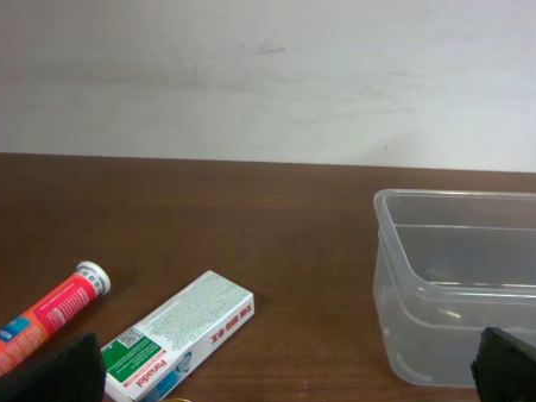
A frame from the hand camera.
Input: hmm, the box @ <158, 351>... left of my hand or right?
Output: left
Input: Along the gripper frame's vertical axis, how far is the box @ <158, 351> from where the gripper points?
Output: down 13.1 cm
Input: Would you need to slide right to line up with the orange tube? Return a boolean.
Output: false
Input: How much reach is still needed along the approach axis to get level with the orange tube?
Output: approx. 12.8 cm
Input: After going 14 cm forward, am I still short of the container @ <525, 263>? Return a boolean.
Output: true
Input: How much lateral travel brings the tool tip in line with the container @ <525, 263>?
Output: right 22.0 cm
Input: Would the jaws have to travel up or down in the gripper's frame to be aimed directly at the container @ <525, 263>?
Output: down
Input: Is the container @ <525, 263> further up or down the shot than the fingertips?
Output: up
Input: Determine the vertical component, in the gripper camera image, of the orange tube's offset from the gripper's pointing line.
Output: down 13.2 cm
